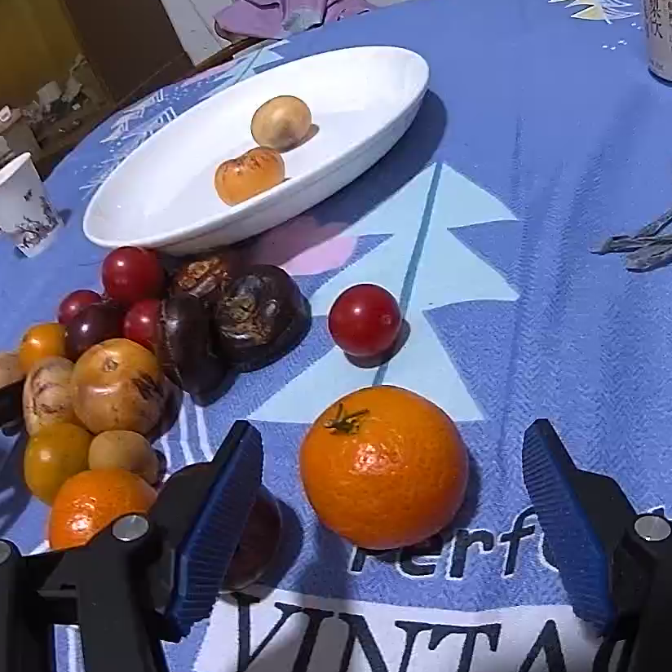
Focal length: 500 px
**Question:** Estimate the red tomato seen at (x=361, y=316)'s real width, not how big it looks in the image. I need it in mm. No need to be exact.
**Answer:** 27 millimetres

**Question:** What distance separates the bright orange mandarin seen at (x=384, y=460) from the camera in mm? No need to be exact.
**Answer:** 118 millimetres

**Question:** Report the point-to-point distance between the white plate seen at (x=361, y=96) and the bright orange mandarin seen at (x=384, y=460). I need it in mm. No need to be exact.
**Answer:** 306 millimetres

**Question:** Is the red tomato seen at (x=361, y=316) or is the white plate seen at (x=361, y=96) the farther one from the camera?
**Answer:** the white plate

